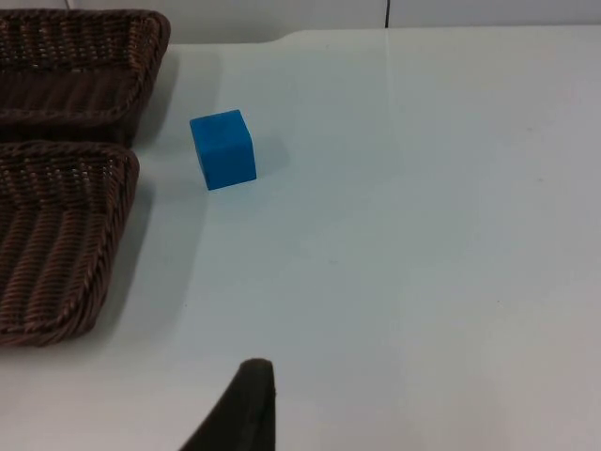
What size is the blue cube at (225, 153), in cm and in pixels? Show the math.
Real size ≈ 6.8 cm
Edges: (216, 113), (233, 183)
Size in the image = √((233 - 216)² + (183 - 113)²) = 72 px
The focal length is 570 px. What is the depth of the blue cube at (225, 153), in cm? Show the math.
Distance from the camera = focal length · real size / size in the image = 570 · 6.8 / 72 = 53.8 cm
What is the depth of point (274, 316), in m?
0.453
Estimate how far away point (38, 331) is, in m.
0.384
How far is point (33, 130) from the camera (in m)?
0.528
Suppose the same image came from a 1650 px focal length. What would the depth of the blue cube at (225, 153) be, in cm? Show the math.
Distance from the camera = focal length · real size / size in the image = 1650 · 6.8 / 72 = 155.8 cm
